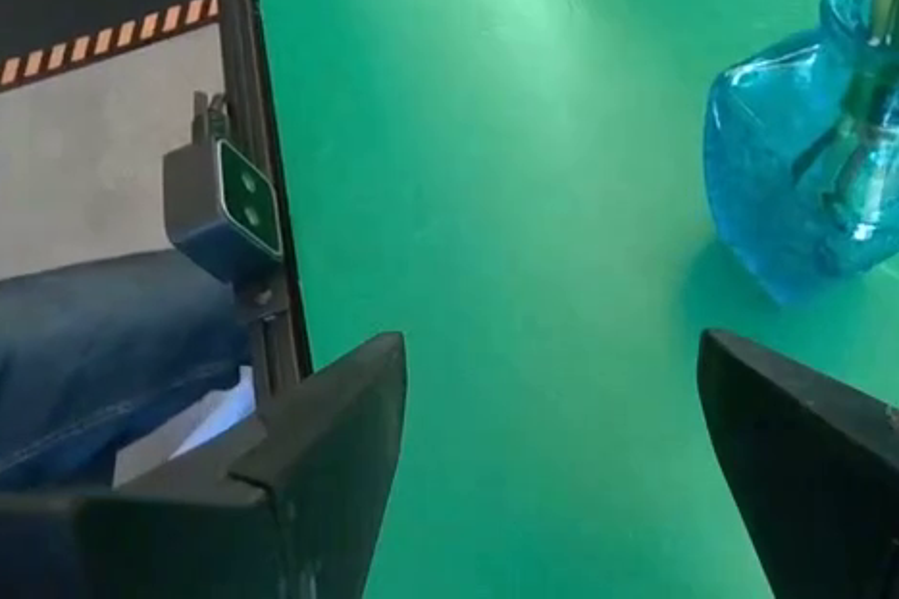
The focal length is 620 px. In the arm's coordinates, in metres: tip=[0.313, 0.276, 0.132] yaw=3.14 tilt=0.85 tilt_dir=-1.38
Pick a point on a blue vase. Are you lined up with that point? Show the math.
Blue vase: at (863, 135)
Where the gripper would land if lowered vertically: (610, 462)
Error right in the picture ≈ 0.077 m
Error up in the picture ≈ 0.068 m
Picture right, in the arm's axes = (cos(yaw), sin(yaw)) = (cos(3.14), sin(3.14)) = (-1.000, 0.002)
Picture up, in the arm's axes = (-sin(yaw), cos(yaw)) = (-0.002, -1.000)
Move = error right * picture right + error up * picture up = 0.077 * (-1.000, 0.002) + 0.068 * (-0.002, -1.000) = (-0.077, -0.068) m
New position = tip + move = (0.313, 0.276) + (-0.077, -0.068) = (0.236, 0.208) m
Distance to move = sqrt((-0.077)^2 + (-0.068)^2) = 0.103 m
Lined up (within 0.02 m)? 0.103 >= 0.02, so no
